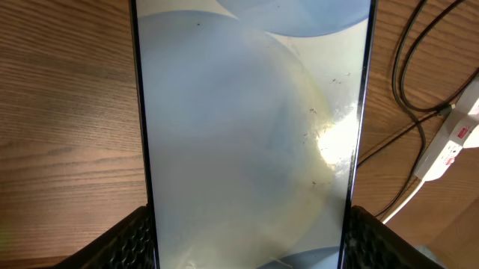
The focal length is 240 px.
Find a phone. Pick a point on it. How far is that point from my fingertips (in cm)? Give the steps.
Where the fingertips would meet: at (237, 221), depth ≈ 9.5 cm
Phone: at (251, 64), depth ≈ 7.7 cm
Forward = object depth - fingertip depth = 7.7 - 9.5 = -1.8 cm
Right of the fingertips ≈ 0.5 cm
Down from the fingertips ≈ -5.6 cm
Distance = √(forward² + right² + down²) = √((-1.8)² + 0.5² + (-5.6)²) = 5.9 cm
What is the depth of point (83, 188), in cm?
28.1
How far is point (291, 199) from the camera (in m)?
0.091
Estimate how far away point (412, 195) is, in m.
0.521
